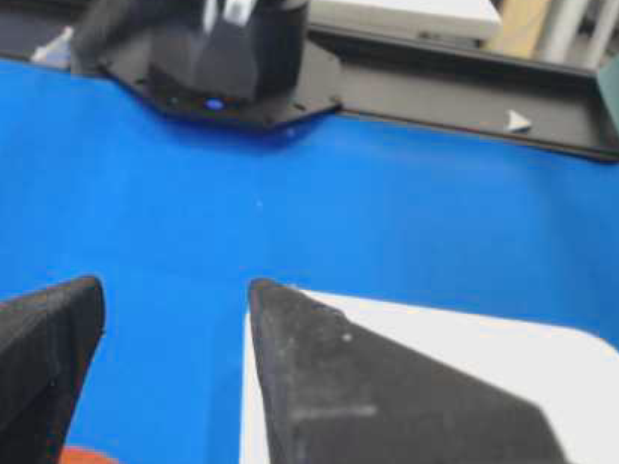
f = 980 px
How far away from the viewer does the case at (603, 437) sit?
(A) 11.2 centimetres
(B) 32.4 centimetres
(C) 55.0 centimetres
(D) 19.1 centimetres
C
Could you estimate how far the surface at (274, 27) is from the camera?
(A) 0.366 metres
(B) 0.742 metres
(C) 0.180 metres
B
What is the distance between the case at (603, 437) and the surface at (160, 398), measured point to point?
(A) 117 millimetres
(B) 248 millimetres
B
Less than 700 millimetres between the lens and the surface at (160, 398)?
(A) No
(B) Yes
B
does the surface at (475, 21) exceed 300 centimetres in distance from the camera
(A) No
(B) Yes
A
